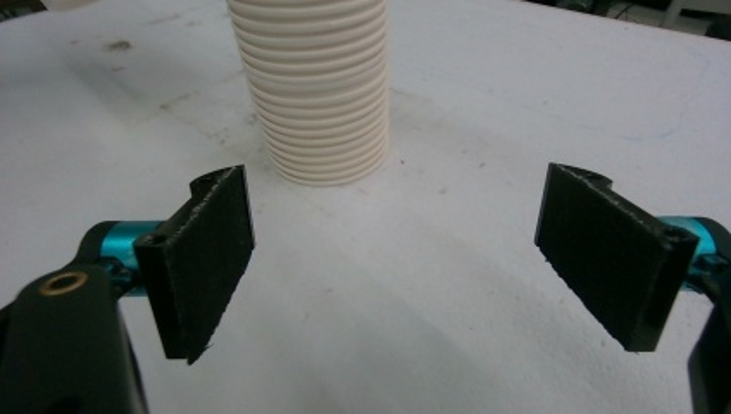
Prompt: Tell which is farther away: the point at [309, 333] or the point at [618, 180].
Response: The point at [618, 180].

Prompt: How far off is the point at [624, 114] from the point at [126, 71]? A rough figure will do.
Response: Around 0.38 m.

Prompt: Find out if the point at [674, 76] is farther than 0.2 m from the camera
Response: Yes.

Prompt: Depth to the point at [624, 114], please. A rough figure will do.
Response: Around 0.25 m.

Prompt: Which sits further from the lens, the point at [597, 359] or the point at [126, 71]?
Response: The point at [126, 71].

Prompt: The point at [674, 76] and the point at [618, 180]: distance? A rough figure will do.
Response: Around 0.15 m.

